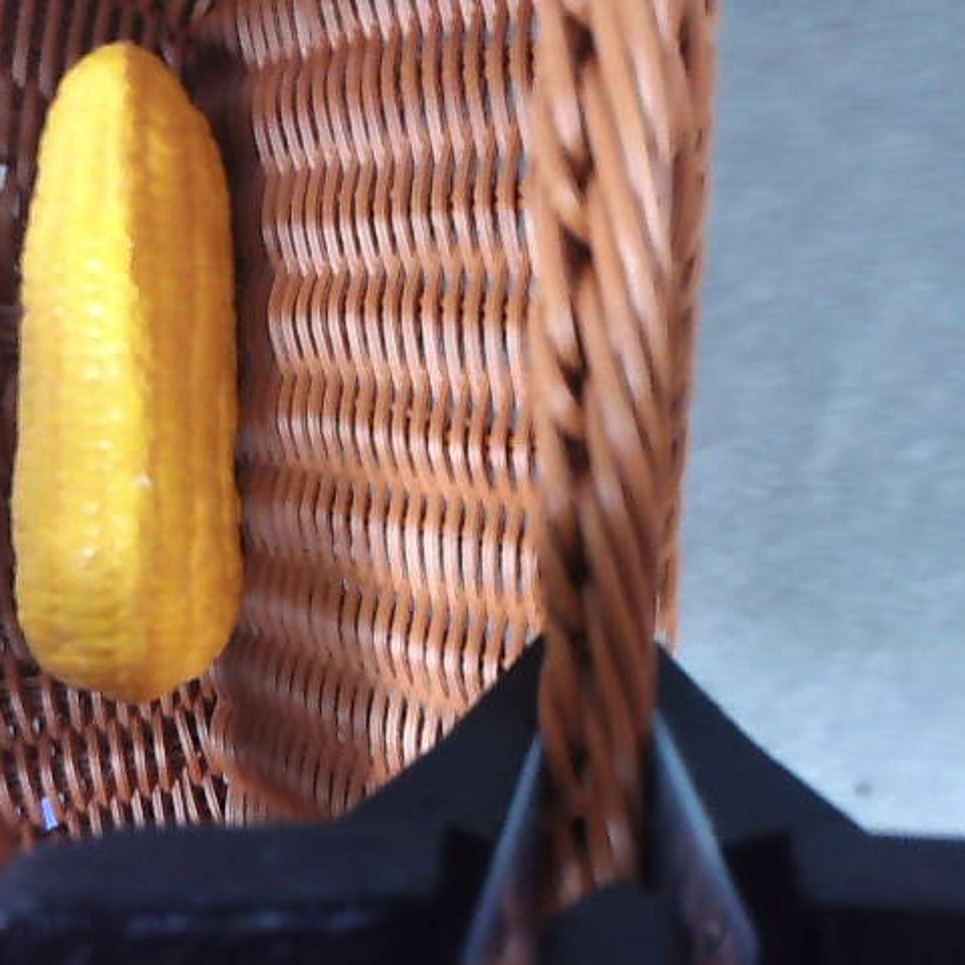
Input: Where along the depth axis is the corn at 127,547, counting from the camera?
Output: 0.196 metres.
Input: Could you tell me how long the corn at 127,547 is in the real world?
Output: 0.145 metres.
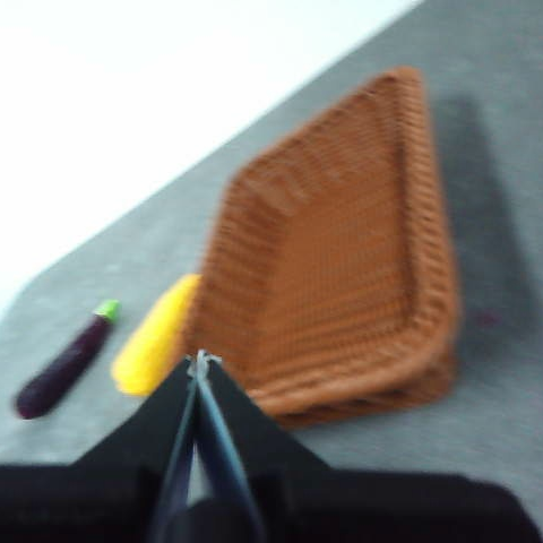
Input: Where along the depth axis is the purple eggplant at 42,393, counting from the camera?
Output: 0.564 metres.
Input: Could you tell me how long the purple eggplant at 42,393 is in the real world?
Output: 0.156 metres.
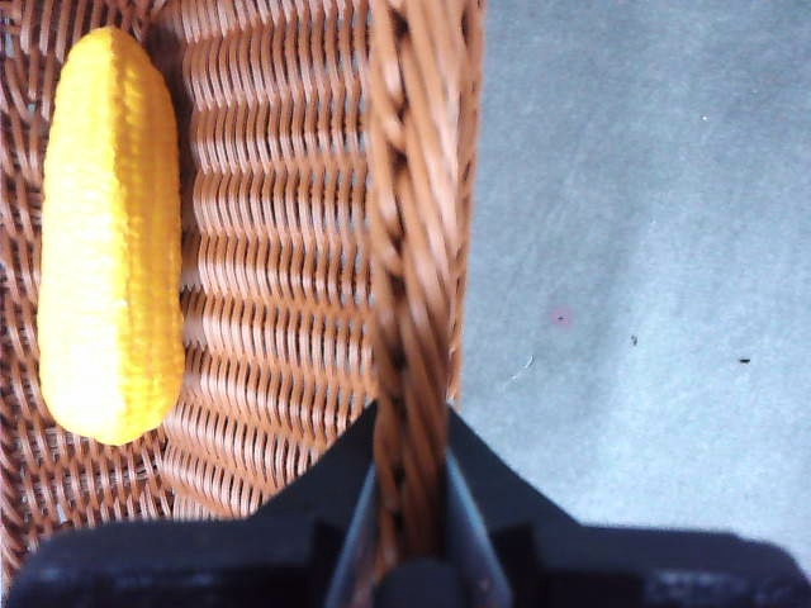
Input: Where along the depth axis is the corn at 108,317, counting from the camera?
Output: 0.195 metres.
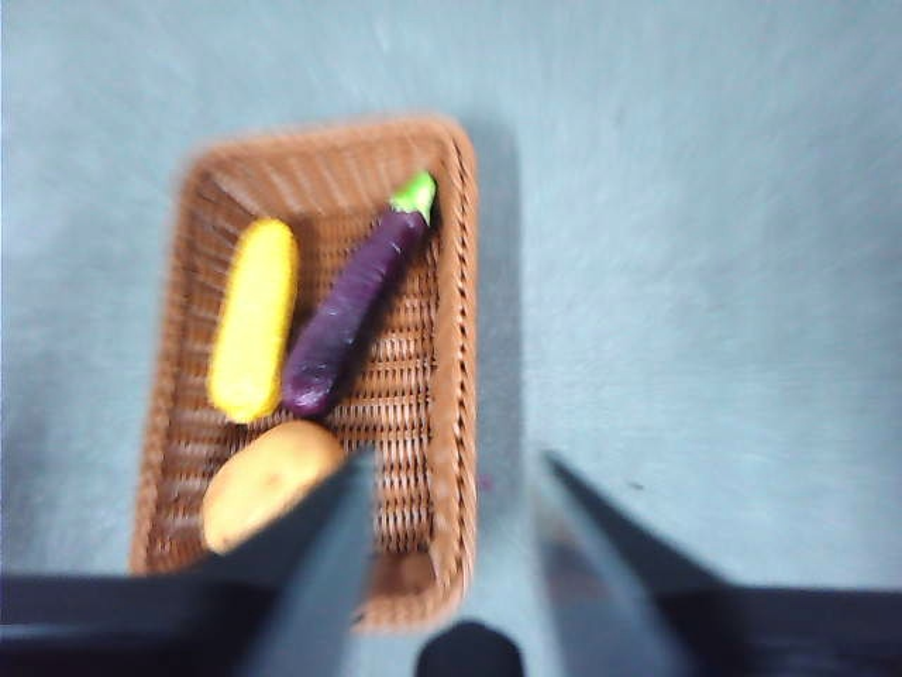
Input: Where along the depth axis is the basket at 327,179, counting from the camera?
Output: 0.416 metres.
